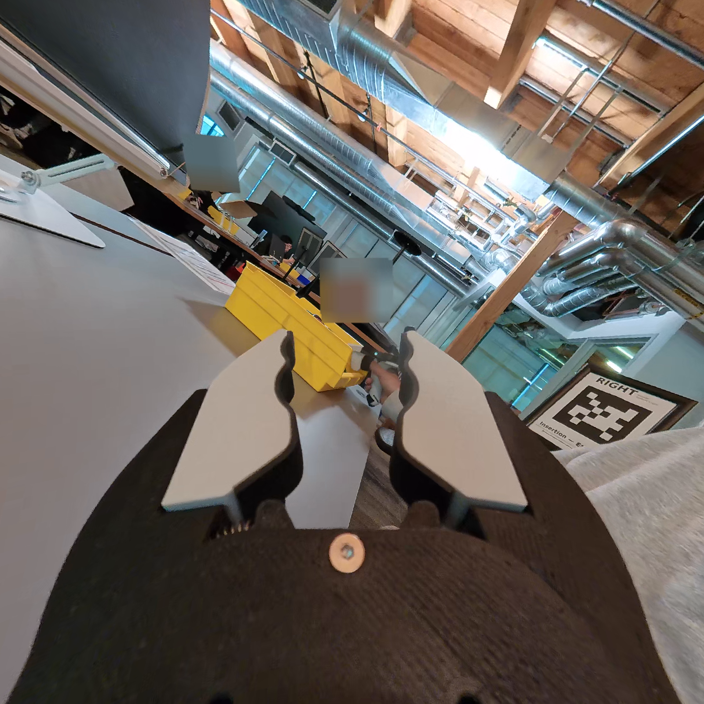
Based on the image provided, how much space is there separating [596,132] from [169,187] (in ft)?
12.140

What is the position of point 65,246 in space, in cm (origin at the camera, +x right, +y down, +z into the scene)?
(-34.5, -12.7, 35.6)

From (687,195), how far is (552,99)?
1434 millimetres

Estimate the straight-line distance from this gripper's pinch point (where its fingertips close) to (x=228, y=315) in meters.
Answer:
0.487

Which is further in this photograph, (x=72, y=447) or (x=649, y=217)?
(x=649, y=217)

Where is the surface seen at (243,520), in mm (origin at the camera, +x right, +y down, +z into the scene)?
(-24, 38, 66)

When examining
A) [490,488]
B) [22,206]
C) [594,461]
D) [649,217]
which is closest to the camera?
[490,488]

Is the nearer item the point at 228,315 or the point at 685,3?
the point at 228,315

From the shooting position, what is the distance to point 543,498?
62 millimetres

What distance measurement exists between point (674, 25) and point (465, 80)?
5.084 ft

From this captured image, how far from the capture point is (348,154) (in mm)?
4920

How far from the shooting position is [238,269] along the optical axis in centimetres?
383.4

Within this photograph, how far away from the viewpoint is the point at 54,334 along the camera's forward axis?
222mm

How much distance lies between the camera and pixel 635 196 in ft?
8.628

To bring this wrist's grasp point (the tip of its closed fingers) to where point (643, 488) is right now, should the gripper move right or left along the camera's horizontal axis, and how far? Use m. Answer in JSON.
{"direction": "right", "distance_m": 0.260}

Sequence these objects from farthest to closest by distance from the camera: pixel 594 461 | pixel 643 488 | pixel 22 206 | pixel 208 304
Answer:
pixel 208 304 → pixel 22 206 → pixel 594 461 → pixel 643 488

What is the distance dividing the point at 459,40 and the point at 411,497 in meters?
4.086

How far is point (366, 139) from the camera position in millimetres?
4962

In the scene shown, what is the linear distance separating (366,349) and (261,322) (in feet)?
0.793

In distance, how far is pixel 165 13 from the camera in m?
0.374

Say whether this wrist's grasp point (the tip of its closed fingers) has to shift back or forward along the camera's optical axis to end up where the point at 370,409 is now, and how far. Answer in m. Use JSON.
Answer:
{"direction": "forward", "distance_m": 0.540}

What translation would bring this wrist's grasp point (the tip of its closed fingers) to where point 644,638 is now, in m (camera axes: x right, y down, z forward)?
(0.045, 0.052, -0.100)

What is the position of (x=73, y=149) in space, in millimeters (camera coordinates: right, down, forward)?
(-2998, -2177, 3179)

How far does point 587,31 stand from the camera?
2099 mm

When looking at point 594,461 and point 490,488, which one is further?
point 594,461

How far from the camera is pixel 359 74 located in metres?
2.685

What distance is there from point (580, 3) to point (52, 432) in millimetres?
3475
